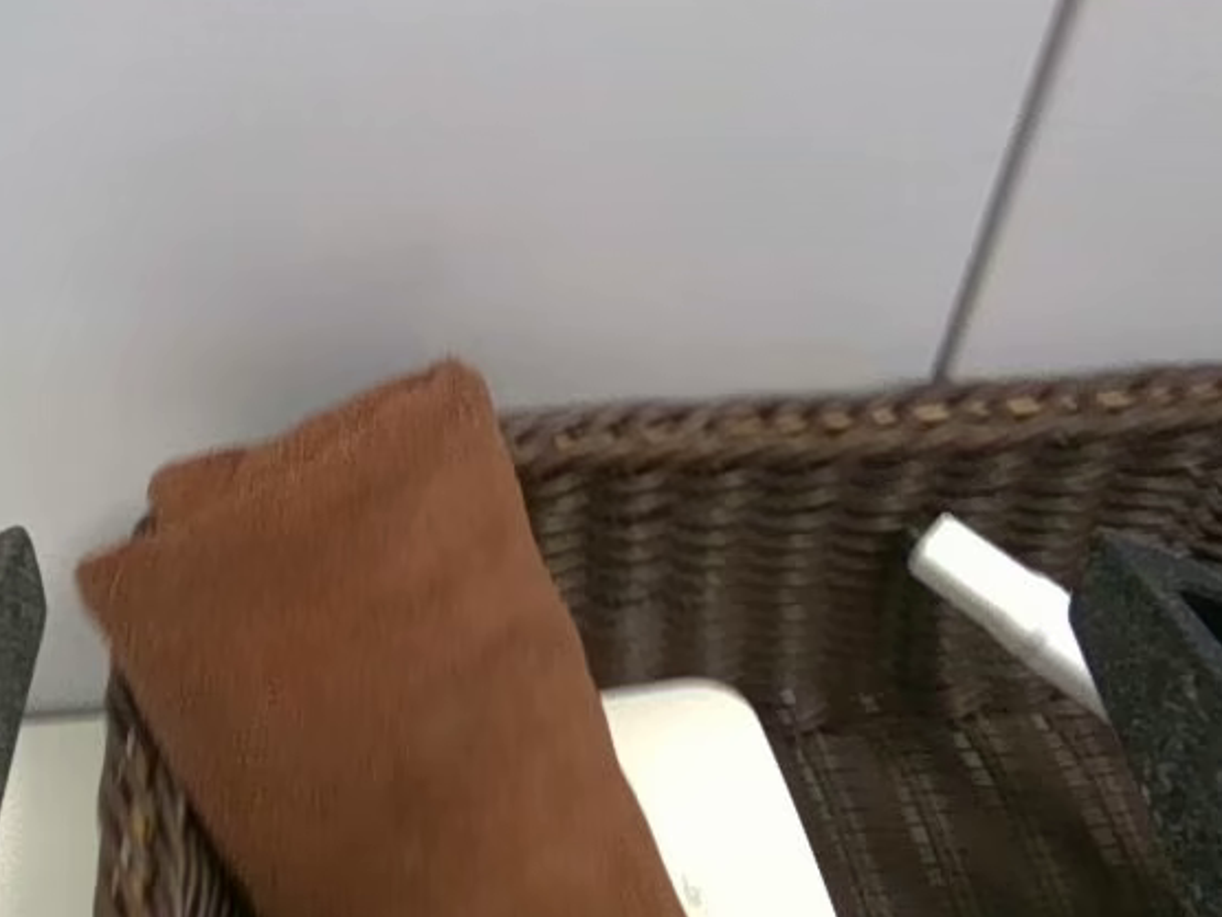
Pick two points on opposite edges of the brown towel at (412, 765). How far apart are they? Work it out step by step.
Real size ≈ 7.5 cm
Opposite edges: (217, 840), (595, 697)
Size in the image = √((595 − 217)² + (840 − 697)²) = 404 px
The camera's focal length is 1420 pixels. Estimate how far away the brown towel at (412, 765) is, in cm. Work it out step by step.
Depth = focal length × real size / size in the image = 1420 × 7.5 / 404 = 26.4 cm
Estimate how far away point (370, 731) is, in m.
0.250
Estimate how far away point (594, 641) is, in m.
0.349
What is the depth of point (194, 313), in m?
0.287
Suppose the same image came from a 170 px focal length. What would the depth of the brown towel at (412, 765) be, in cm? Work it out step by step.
Depth = focal length × real size / size in the image = 170 × 7.5 / 404 = 3.2 cm
